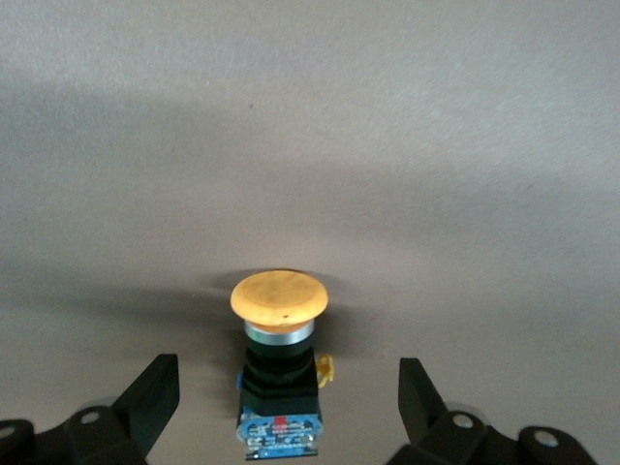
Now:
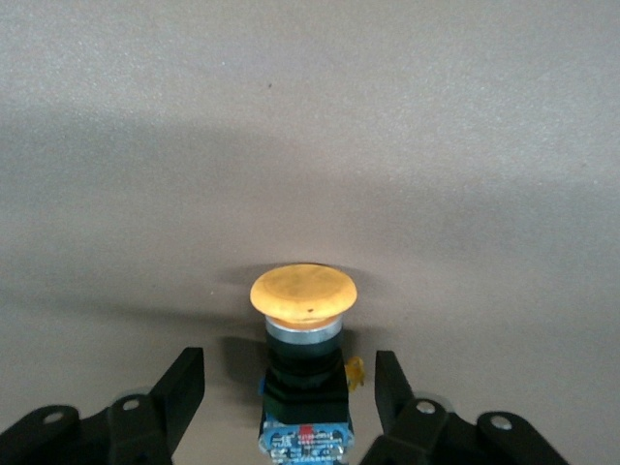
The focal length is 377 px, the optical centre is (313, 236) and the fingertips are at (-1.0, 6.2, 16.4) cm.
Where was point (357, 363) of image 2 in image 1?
[327, 360]
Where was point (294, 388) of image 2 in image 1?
[270, 384]
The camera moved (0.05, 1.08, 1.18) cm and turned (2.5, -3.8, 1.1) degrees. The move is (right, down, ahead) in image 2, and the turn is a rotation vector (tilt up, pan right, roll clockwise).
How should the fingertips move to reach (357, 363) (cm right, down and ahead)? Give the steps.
In image 1: (327, 360)
Lens distortion: small
With the camera's turn undone = (327, 360) rotated by (-2.5, 3.8, -1.1) degrees = (355, 379)
Parallax in y = 379 − 363 = 16 px
Pixels from centre = 379 − 236 = 143 px
Depth = (focal length × move down − pixels from centre × move ahead) ÷ parallax = (377 × 1.08 − 143 × 1.18) ÷ 16 = (407.16 − 168.74) ÷ 16 = 238.42 ÷ 16 = 14.9 cm
Right of the camera = (x − centre x) × depth ÷ focal length = (357 − 313) × 14.9 ÷ 377 = 1.7 cm
Down from the camera = (y − centre y) × depth ÷ focal length = (363 − 236) × 14.9 ÷ 377 = 5.0 cm
From the fingertips = (right, down, depth) − fingertips = (1.7, 5.0, 14.9) − (-1.0, 6.2, 16.4) = (2.7, -1.2, -1.5) cm
If I closed now, would that point be between the fingertips? maybe
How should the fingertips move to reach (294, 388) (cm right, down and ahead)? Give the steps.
In image 1: (270, 384)
Lens distortion: small
With the camera's turn undone = (270, 384) rotated by (-2.5, 3.8, -1.1) degrees = (298, 403)
Parallax in y = 403 − 388 = 15 px
Pixels from centre = 403 − 236 = 167 px
Depth = (focal length × move down − pixels from centre × move ahead) ÷ parallax = (377 × 1.08 − 167 × 1.18) ÷ 15 = (407.16 − 197.06) ÷ 15 = 210.1 ÷ 15 = 14.0 cm
Right of the camera = (x − centre x) × depth ÷ focal length = (294 − 313) × 14.0 ÷ 377 = -0.7 cm
Down from the camera = (y − centre y) × depth ÷ focal length = (388 − 236) × 14.0 ÷ 377 = 5.6 cm
From the fingertips = (right, down, depth) − fingertips = (-0.7, 5.6, 14.0) − (-1.0, 6.2, 16.4) = (0.3, -0.6, -2.4) cm
If I closed now, would that point be between the fingertips? yes
